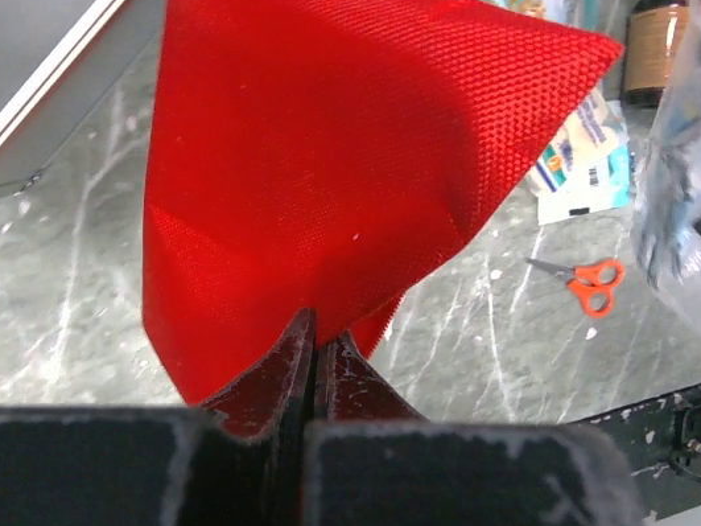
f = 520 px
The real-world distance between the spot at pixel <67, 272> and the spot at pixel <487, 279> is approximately 25.9 centimeters.
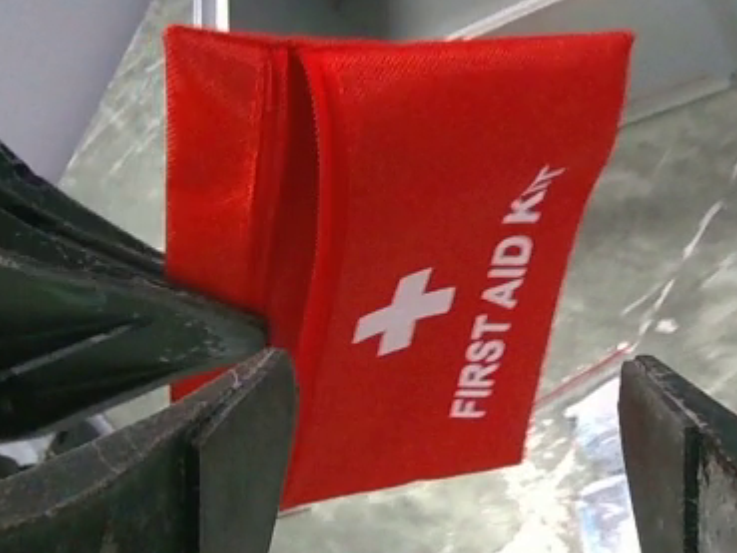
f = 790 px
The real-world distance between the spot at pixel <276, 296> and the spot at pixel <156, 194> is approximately 40.5 centimeters.
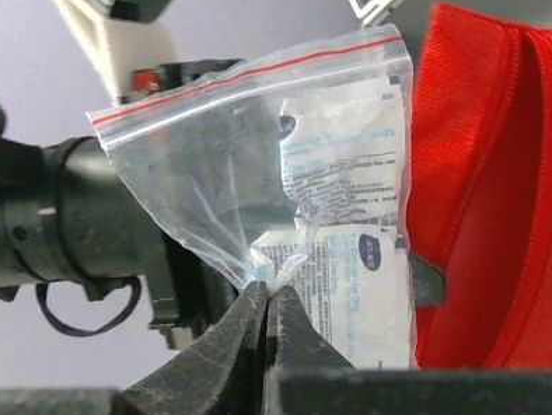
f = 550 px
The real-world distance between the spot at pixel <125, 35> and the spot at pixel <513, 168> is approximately 13.8 centimeters.
